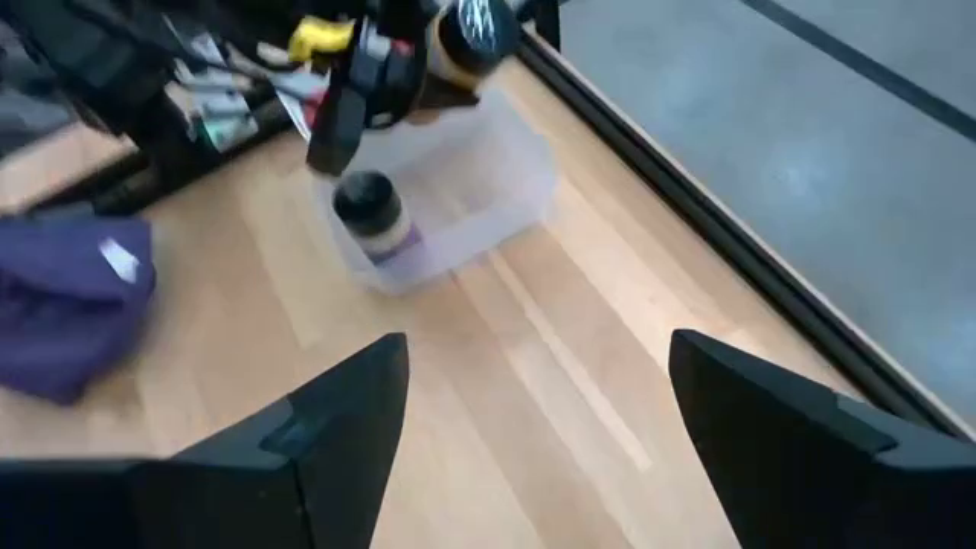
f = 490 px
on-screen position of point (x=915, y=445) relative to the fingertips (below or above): Below.
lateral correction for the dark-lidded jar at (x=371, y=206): Left.
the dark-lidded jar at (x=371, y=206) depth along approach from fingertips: 245 mm.
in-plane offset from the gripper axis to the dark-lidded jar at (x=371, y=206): 94 mm to the left, 24 mm down.
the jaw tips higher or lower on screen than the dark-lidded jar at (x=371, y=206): Lower.
